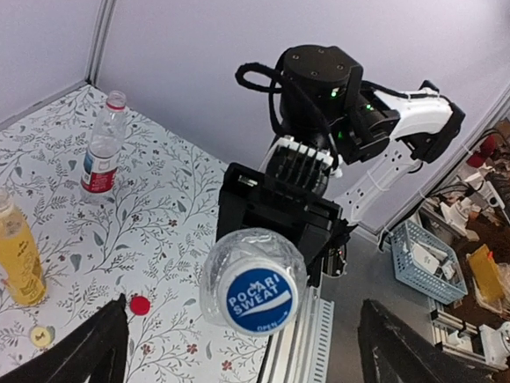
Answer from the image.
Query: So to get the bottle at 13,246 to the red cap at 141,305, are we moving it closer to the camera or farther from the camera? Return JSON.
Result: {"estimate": "farther"}
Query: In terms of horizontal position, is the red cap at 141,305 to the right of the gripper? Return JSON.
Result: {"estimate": false}
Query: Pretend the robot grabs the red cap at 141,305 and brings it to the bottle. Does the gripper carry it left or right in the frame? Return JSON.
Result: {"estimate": "left"}
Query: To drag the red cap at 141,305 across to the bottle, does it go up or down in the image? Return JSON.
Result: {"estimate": "up"}
